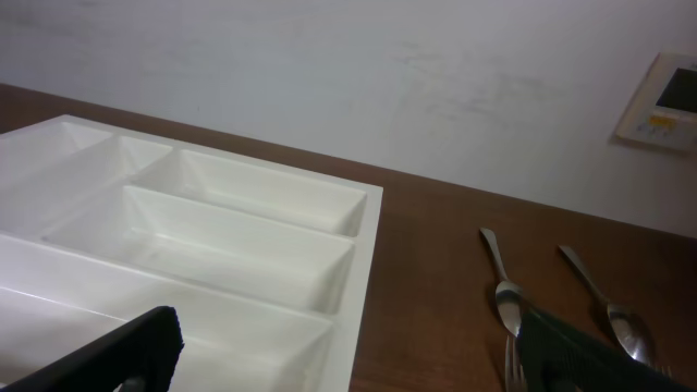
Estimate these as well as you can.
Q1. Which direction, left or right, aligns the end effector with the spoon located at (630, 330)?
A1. Right.

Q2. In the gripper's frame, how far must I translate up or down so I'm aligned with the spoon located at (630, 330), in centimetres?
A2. 19.8 cm down.

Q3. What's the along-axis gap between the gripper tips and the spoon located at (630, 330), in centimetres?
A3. ~19.2 cm.

